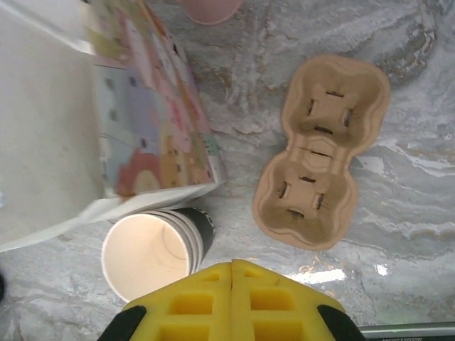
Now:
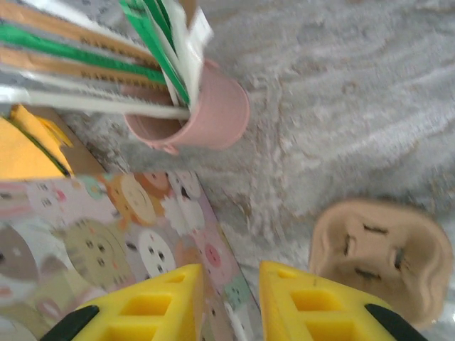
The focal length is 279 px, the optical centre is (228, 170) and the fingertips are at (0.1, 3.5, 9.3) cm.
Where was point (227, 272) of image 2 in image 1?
[204, 128]
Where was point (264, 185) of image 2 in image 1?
[247, 61]
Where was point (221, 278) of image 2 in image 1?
[200, 128]
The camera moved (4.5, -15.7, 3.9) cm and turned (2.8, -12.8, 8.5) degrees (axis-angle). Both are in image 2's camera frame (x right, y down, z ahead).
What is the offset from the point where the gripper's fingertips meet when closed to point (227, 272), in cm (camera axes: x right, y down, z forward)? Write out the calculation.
In image 1: (204, 128)
Lens distortion: small
With the camera's turn undone = (204, 128) rotated by (-2.8, 12.8, -8.5) degrees = (261, 141)
Shift in y = 141 - 272 = -131 px
Pixels from centre = 141 - 170 = -29 px
Depth = (focal length * move down - pixels from centre * move ahead) / shift = (279 * (-15.7) - (-29) * 3.9) / (-131) = (-4380.3 - (-113.1)) / (-131) = -4267.2 / (-131) = 32.6 cm
Right of the camera = (x - centre x) * depth / focal length = (227 - 228) * 32.6 / 279 = -0.1 cm
Down from the camera = (y - centre y) * depth / focal length = (272 - 170) * 32.6 / 279 = 11.9 cm
Offset = (right, down, depth) - fingertips = (-0.1, 11.9, 32.6) - (0.1, 3.5, 9.3) = (-0.2, 8.4, 23.3) cm
Is that point where the fingertips would close? no
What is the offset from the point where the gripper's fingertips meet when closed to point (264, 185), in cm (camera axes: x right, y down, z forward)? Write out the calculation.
In image 1: (247, 61)
Lens distortion: small
With the camera's turn undone = (247, 61) rotated by (-2.8, 12.8, -8.5) degrees = (295, 67)
Shift in y = 67 - 185 = -118 px
Pixels from centre = 67 - 170 = -103 px
Depth = (focal length * move down - pixels from centre * move ahead) / shift = (279 * (-15.7) - (-103) * 3.9) / (-118) = (-4380.3 - (-401.7)) / (-118) = -3978.6 / (-118) = 33.7 cm
Right of the camera = (x - centre x) * depth / focal length = (264 - 228) * 33.7 / 279 = 4.3 cm
Down from the camera = (y - centre y) * depth / focal length = (185 - 170) * 33.7 / 279 = 1.8 cm
Offset = (right, down, depth) - fingertips = (4.3, 1.8, 33.7) - (0.1, 3.5, 9.3) = (4.2, -1.7, 24.4) cm
Is that point where the fingertips would close? no
